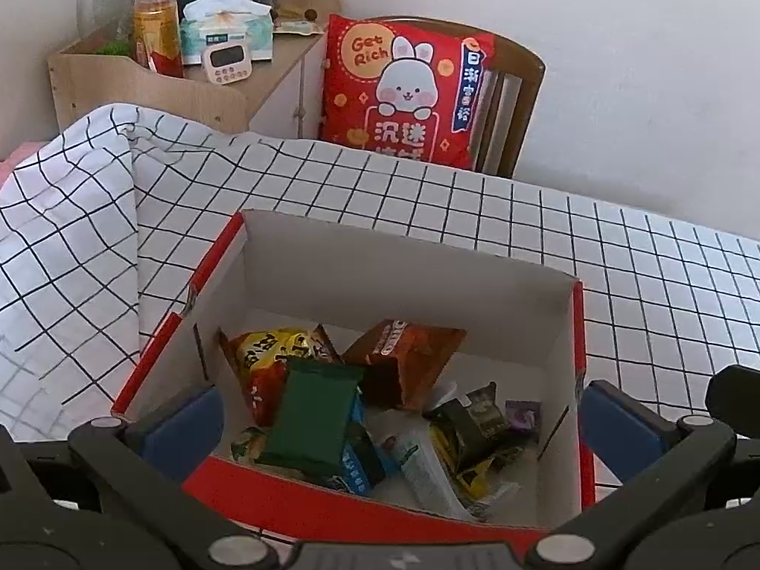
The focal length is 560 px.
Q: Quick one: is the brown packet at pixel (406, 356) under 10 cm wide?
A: yep
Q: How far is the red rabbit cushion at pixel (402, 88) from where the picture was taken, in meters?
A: Its depth is about 1.113 m.
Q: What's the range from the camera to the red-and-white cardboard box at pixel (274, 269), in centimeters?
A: The camera is 45.9 cm from the red-and-white cardboard box at pixel (274, 269).
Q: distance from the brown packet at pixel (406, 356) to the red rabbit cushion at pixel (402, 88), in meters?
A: approx 0.834 m
